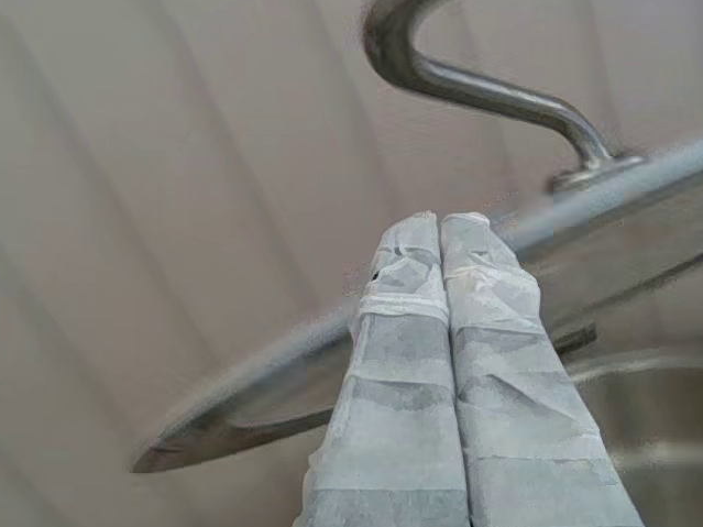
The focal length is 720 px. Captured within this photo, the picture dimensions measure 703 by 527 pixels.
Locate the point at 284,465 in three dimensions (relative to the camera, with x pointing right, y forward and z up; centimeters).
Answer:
(-4.9, 52.5, -14.8)

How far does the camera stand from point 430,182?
453 mm

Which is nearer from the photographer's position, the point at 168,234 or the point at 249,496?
the point at 168,234

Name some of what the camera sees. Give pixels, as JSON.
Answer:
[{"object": "handle", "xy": [394, 28]}]

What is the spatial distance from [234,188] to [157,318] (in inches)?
3.88

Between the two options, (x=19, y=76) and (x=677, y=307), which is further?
(x=677, y=307)

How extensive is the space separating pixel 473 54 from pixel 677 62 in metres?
0.137

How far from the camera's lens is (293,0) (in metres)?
0.396

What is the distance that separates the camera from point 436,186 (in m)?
0.454

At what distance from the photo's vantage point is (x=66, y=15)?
0.380 metres

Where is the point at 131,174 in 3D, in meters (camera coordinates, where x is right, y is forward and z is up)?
(-0.126, 0.418, 0.051)

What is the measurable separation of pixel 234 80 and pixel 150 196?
0.084 meters

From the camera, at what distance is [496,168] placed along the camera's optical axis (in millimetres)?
456

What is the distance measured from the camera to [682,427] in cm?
43.0

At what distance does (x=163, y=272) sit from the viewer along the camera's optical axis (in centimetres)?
44.6

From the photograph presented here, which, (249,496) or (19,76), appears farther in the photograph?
(249,496)

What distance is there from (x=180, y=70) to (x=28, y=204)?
0.380 ft

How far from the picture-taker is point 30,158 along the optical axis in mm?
404
